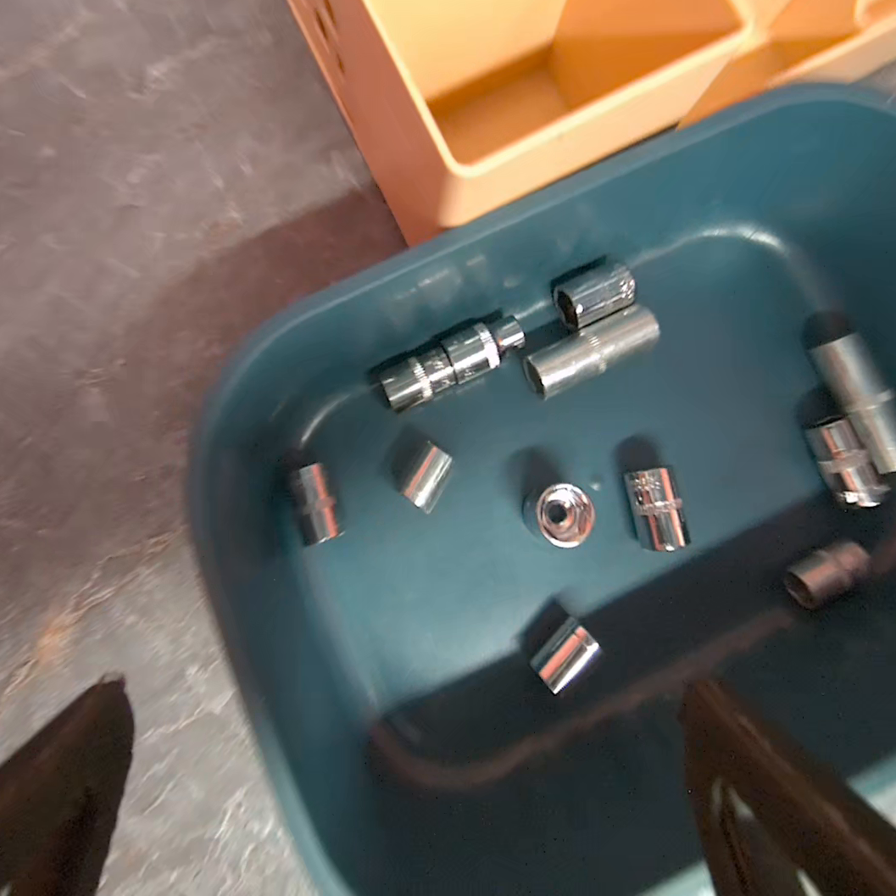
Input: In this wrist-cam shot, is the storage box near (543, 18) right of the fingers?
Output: yes
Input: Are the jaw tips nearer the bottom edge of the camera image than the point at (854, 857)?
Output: no
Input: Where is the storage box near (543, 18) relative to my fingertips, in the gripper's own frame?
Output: 5.0 cm right, 10.5 cm up and 17.7 cm forward
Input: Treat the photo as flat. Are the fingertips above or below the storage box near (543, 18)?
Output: below
